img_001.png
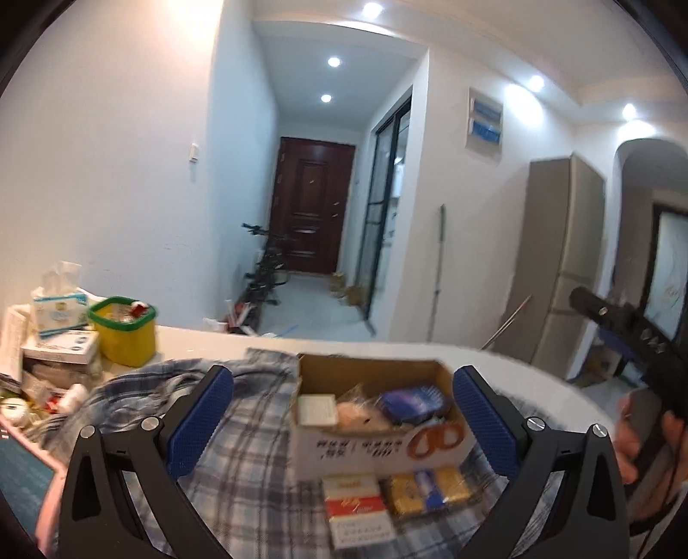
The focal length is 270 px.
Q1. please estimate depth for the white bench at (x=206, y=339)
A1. 49 cm

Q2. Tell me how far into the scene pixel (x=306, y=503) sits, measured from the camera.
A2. 20 cm

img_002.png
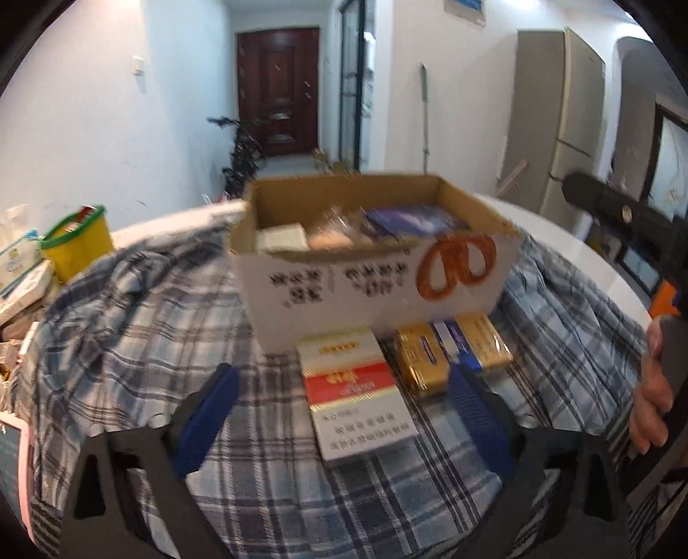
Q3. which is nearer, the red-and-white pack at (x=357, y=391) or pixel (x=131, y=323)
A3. The red-and-white pack at (x=357, y=391)

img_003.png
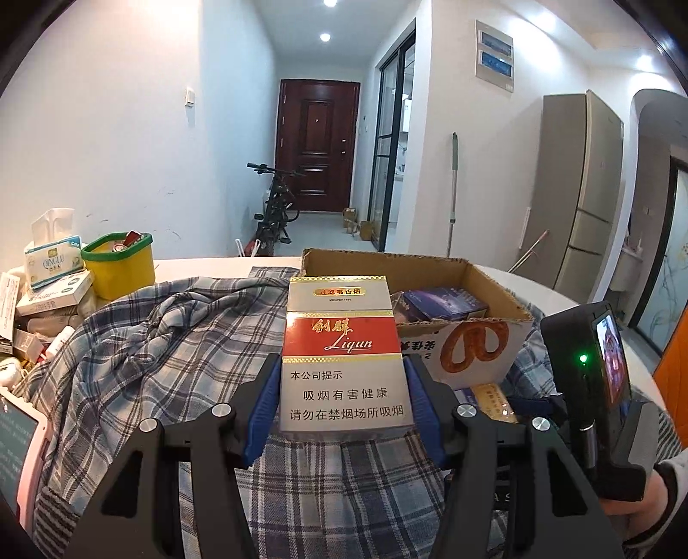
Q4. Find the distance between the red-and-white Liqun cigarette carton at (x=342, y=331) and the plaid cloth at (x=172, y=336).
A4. 24 cm

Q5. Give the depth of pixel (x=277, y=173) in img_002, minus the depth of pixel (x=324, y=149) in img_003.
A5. -62 cm

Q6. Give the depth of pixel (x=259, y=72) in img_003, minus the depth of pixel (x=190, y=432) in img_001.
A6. 181 cm

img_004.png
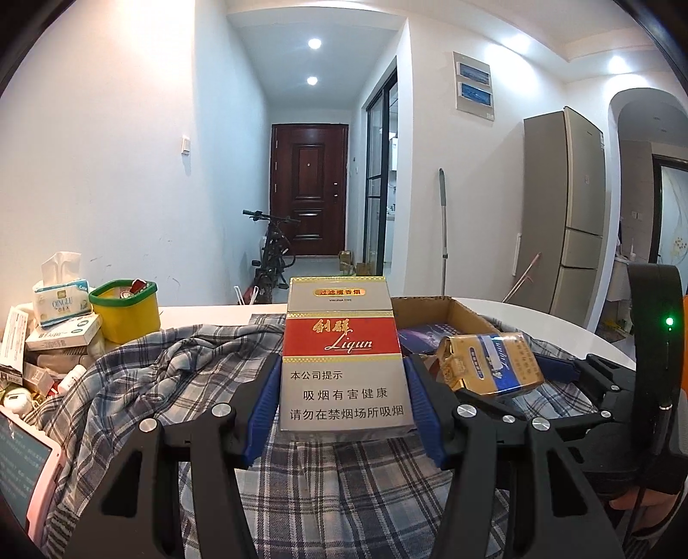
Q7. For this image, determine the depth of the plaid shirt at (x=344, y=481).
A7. 18 cm

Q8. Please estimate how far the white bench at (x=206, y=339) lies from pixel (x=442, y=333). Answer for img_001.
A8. 162 cm

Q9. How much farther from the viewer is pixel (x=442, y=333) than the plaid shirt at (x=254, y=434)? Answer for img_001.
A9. 148 cm

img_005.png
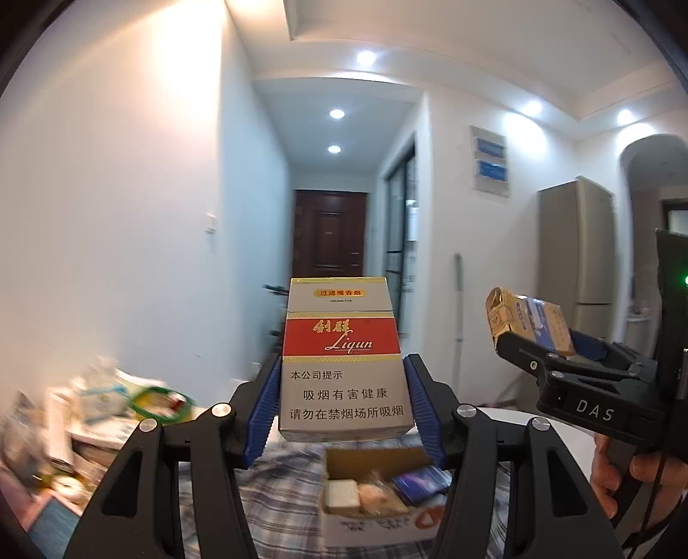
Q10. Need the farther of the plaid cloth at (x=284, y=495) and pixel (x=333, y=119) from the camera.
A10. Pixel (x=333, y=119)

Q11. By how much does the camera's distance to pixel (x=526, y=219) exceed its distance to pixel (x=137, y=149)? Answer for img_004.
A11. 92 cm

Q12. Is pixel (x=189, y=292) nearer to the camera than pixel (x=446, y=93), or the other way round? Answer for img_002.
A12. Pixel (x=189, y=292)

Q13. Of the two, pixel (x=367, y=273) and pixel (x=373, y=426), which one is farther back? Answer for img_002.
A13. Pixel (x=367, y=273)

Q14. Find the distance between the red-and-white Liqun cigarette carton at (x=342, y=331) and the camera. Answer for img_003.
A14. 12 cm

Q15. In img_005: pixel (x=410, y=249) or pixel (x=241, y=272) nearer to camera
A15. Pixel (x=241, y=272)

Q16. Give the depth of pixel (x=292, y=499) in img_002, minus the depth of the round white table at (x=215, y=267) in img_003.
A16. -34 cm

